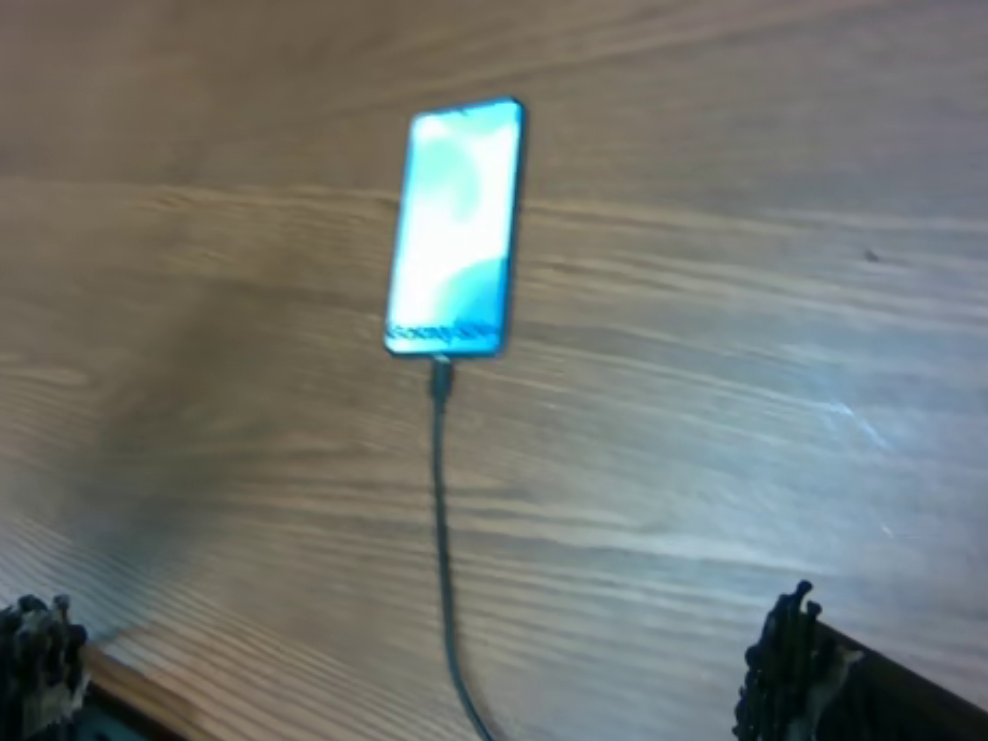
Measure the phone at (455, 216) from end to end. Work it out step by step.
Real span ≈ 15.8 cm
Endpoints: (442, 354), (466, 105)
Apparent span = √((466 − 442)² + (354 − 105)²) = 250 px
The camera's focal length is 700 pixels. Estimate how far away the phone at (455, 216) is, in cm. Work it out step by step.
Distance = focal length × real span ÷ apparent span = 700 × 15.8 ÷ 250 = 44.2 cm
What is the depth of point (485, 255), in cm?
40.4
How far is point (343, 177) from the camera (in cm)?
47.7
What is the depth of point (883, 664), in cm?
7.3
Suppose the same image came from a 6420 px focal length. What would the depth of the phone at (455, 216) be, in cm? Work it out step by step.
Distance = focal length × real span ÷ apparent span = 6420 × 15.8 ÷ 250 = 405.7 cm
